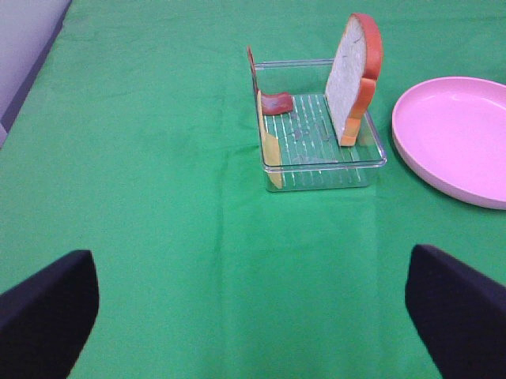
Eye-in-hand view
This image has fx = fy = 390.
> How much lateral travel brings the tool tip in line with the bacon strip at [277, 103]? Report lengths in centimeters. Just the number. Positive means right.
+4.2
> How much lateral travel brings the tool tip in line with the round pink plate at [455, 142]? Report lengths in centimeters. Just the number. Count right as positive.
+25.7
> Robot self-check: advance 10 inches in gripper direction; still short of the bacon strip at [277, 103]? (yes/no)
yes
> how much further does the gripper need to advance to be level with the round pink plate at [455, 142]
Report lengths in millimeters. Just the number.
361
